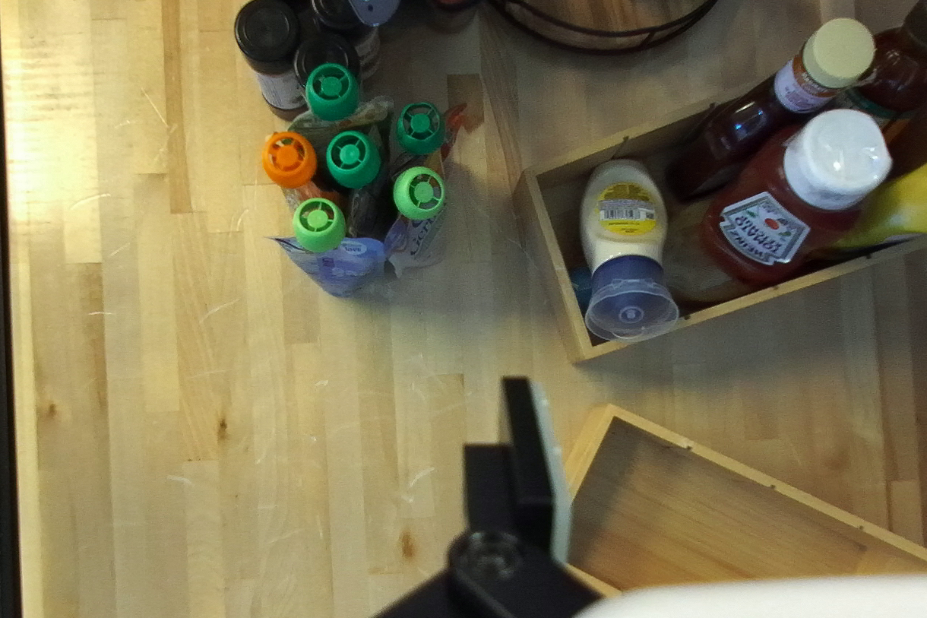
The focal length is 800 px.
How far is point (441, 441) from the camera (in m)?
0.637
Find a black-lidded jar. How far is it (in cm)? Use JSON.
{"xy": [268, 63], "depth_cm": 53.8}
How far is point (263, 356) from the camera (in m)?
0.634
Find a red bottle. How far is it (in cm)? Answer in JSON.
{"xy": [785, 211], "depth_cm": 49.0}
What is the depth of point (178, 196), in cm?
63.4
